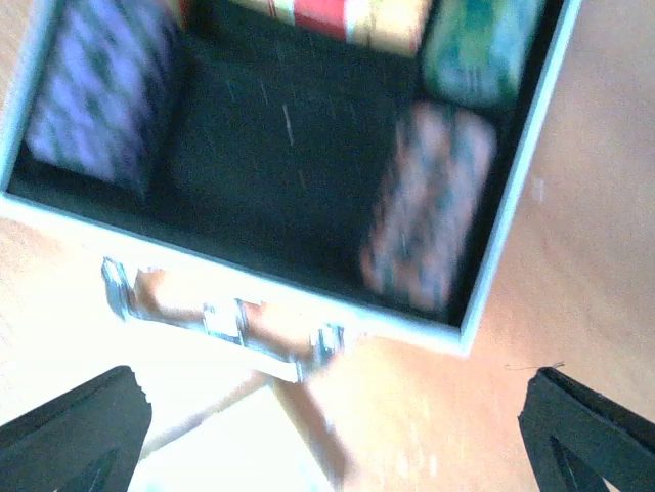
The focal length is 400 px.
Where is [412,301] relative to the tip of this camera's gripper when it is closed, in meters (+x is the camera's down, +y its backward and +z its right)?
(-0.012, -0.060, 0.032)

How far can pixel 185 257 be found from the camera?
0.16m

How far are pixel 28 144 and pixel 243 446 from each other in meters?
0.16

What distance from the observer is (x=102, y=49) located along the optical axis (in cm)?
14.8

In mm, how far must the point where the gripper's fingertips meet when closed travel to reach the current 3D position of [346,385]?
106

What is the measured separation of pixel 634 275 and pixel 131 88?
24.3 centimetres

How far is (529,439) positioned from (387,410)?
115 millimetres

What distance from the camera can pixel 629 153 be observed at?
19.4 cm

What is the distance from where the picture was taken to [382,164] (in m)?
0.19

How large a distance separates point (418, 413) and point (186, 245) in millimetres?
135

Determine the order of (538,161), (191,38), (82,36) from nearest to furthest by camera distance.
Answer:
1. (82,36)
2. (191,38)
3. (538,161)

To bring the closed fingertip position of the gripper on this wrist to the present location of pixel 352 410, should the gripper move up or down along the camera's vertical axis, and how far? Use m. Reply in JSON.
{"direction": "down", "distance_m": 0.047}

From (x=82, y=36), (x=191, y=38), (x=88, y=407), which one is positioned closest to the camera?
(x=88, y=407)

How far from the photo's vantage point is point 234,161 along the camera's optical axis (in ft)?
0.61

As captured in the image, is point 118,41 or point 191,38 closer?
point 118,41

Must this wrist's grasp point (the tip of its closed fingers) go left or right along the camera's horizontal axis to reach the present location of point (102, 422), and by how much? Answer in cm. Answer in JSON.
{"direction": "left", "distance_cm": 4.4}

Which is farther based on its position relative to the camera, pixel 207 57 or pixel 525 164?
pixel 207 57

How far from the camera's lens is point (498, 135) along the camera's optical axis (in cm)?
16.6

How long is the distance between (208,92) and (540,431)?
0.18 meters

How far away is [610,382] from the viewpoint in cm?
19.7

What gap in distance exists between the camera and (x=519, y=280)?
195mm

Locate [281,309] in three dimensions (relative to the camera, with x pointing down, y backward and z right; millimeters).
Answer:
(31, -194, -22)

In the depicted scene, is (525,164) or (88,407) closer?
(88,407)

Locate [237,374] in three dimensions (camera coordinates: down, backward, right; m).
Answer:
(0.063, -0.194, -0.044)

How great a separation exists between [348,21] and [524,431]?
16.2cm

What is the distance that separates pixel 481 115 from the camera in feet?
0.56

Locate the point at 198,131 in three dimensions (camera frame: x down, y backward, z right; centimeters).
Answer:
(-5.3, -18.7, -6.1)
